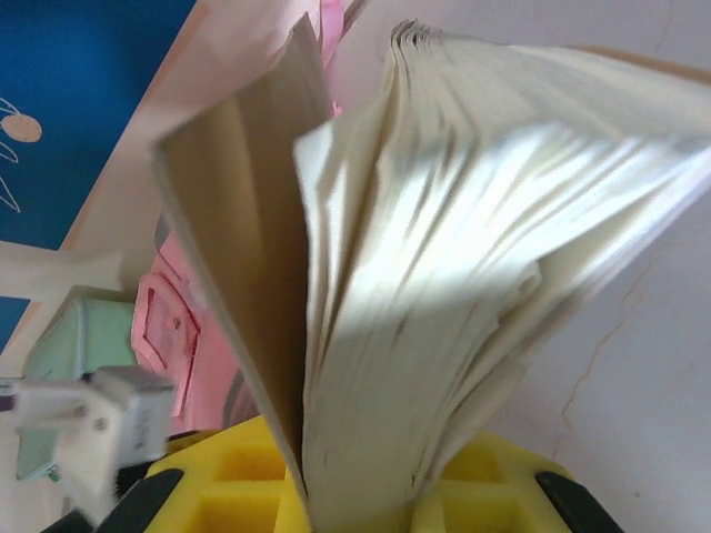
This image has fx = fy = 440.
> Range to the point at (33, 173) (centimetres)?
roughly 51.3 cm
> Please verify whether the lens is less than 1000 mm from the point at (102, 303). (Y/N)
Y
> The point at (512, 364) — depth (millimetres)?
roughly 62 mm
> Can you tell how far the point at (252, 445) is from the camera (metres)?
roughly 0.075 m
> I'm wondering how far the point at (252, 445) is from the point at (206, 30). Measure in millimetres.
roughly 488 mm
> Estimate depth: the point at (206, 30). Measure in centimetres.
roughly 45.3 cm
